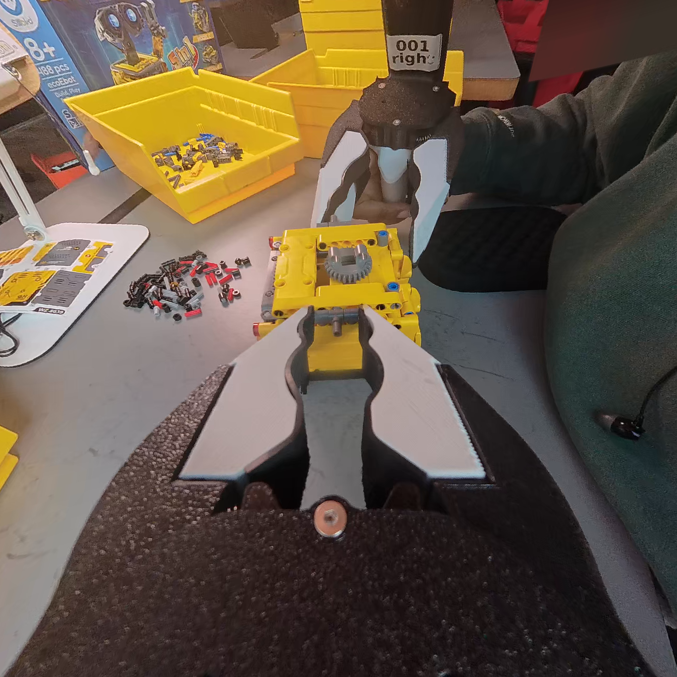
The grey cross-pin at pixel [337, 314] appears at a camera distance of 0.152 m.
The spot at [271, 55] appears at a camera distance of 0.728 m.
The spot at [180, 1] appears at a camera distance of 0.473 m.
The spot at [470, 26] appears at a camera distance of 0.770 m.
